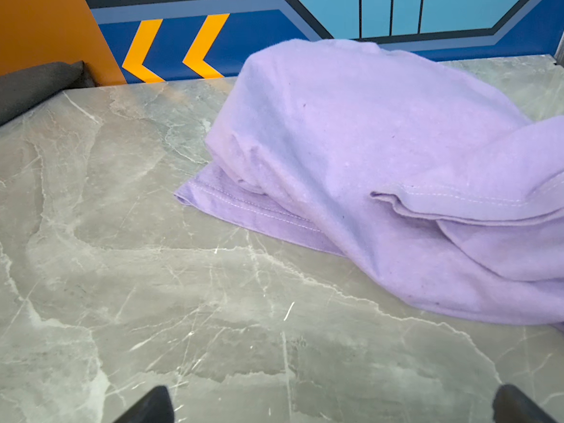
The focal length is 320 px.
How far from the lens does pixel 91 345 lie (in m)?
0.21

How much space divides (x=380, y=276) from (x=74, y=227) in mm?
237

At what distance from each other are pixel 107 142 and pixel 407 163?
0.30m

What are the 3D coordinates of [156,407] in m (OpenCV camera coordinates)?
(-0.032, 0.049, 0.092)

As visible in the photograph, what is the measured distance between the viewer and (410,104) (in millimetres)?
196

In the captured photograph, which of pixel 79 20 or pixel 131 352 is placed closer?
pixel 131 352

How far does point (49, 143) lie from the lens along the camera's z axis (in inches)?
14.67

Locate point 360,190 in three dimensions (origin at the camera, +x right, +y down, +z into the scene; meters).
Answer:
(0.049, -0.012, 0.194)

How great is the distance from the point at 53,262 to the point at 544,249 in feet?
1.00

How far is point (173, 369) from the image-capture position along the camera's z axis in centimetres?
18.5

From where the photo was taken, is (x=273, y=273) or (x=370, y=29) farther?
(x=370, y=29)

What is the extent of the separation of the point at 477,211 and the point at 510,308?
4.8 centimetres

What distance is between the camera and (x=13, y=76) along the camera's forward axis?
17.28 inches

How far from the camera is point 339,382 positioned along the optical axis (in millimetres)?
161

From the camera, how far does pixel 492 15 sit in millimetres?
357

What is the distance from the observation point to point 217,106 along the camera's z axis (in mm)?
371

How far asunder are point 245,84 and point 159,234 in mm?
120

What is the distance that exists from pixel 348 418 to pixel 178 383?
9.0 centimetres

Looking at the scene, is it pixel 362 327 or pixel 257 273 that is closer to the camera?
pixel 362 327

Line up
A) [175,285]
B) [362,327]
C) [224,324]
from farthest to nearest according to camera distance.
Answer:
[175,285] > [224,324] > [362,327]

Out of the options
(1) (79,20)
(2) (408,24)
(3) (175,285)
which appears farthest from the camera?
(1) (79,20)

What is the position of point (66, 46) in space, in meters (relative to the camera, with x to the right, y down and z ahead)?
(-0.270, -0.197, 0.470)

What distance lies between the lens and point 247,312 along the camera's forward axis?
7.81 inches
